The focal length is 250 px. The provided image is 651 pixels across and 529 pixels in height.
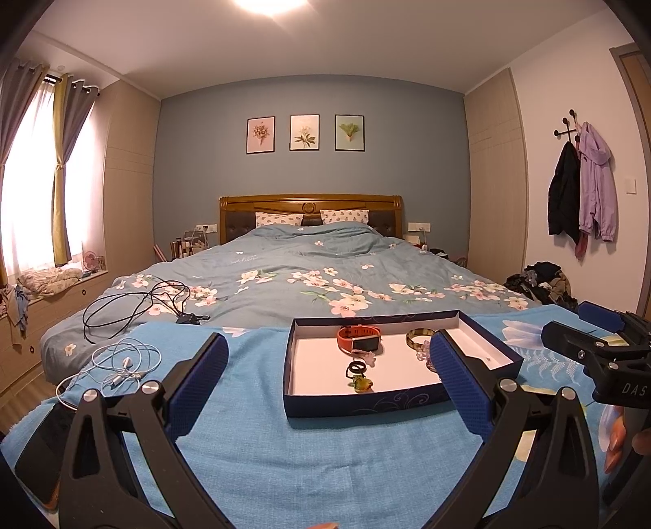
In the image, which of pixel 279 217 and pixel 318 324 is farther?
pixel 279 217

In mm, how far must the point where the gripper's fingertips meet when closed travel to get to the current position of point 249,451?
153

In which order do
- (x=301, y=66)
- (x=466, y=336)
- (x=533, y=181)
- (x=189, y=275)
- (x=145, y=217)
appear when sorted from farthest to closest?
(x=145, y=217) → (x=301, y=66) → (x=533, y=181) → (x=189, y=275) → (x=466, y=336)

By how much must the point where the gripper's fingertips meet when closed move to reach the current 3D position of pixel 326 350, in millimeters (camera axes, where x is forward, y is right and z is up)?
(223, -2, -94)

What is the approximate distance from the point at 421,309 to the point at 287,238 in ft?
4.69

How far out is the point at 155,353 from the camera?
29.3 cm

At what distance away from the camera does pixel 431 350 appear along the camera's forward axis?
0.353 ft

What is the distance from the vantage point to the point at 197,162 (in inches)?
89.28

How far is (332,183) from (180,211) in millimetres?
1674

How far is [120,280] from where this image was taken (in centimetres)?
81.9

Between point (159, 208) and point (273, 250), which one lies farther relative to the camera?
point (159, 208)

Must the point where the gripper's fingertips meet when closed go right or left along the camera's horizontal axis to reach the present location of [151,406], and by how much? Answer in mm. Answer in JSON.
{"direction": "left", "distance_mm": 52}

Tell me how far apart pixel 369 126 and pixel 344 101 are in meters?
0.38

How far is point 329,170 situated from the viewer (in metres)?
2.34

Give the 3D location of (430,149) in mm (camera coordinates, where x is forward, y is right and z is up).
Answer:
(2313, 1085, 1202)

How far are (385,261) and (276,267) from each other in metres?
0.64

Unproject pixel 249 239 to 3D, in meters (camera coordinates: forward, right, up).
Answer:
(1.885, -0.613, 0.182)

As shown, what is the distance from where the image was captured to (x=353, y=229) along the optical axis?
2.08m

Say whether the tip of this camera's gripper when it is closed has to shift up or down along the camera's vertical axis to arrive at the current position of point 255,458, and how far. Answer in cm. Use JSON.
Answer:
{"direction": "down", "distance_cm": 13.4}

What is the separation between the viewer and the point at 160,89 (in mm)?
1818

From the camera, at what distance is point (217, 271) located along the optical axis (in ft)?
3.52

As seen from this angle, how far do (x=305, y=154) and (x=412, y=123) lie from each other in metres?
1.19

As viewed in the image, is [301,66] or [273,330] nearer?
[273,330]

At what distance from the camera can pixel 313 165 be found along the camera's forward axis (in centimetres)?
232.9

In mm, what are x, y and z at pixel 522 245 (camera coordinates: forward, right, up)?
(1656, 1642, 143)

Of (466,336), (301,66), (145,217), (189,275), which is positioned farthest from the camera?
(145,217)

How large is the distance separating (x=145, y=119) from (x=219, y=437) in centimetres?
310.2
